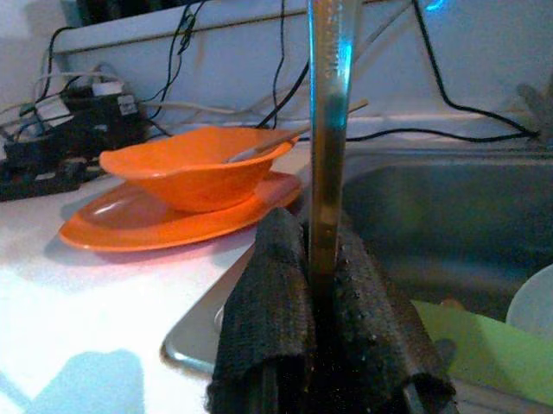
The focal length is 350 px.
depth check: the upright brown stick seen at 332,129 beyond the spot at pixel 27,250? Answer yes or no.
No
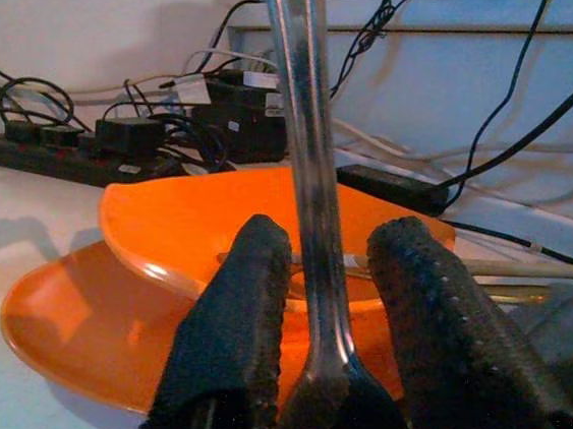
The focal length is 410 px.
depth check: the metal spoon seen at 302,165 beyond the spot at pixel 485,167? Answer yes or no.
No
